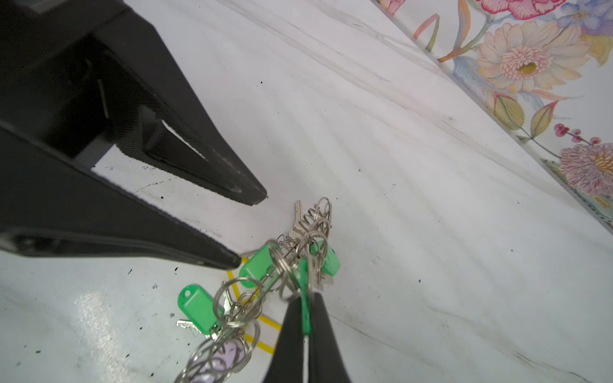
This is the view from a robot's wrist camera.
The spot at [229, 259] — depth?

92 millimeters

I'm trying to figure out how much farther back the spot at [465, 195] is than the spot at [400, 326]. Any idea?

79 millimeters

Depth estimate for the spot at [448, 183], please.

340 millimeters

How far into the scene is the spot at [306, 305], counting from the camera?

86 millimeters

